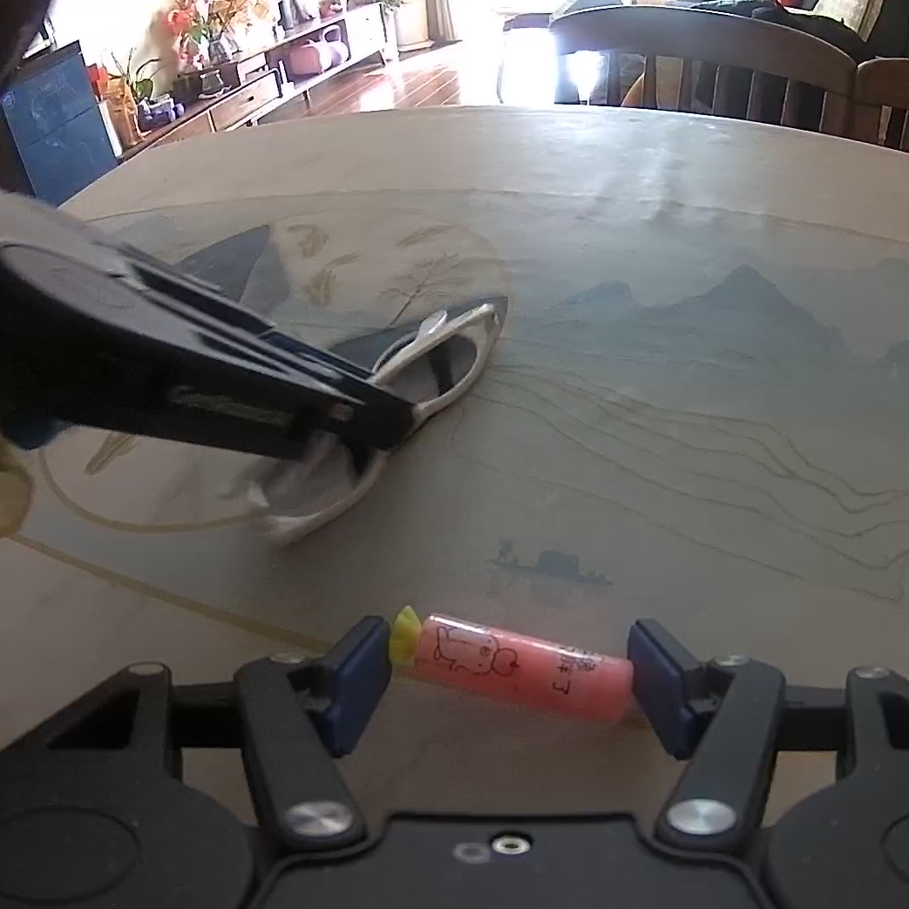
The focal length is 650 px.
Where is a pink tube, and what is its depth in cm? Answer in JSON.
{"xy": [480, 658], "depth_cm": 13.3}
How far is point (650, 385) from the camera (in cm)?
23.6
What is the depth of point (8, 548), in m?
0.210
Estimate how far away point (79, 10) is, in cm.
172.7
